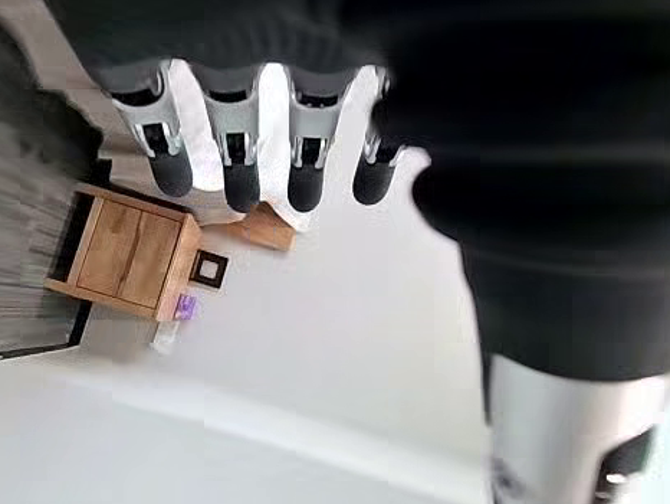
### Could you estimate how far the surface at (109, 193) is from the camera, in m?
Estimated at 1.565 metres.

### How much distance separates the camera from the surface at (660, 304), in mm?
80 millimetres from the camera.

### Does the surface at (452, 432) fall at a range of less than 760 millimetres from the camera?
No.

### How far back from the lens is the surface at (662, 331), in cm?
Estimated at 8.4 centimetres.

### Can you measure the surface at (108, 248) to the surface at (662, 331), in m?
Close to 1.686 metres.

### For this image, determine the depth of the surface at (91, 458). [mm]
Close to 1216 millimetres.

